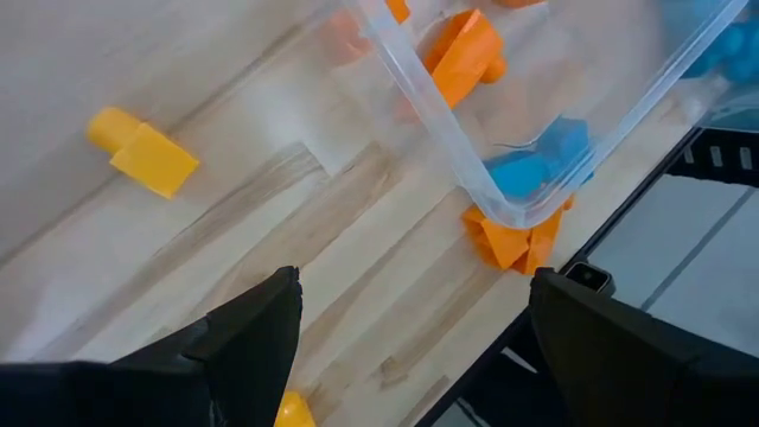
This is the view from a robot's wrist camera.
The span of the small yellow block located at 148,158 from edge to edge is 0.031m.
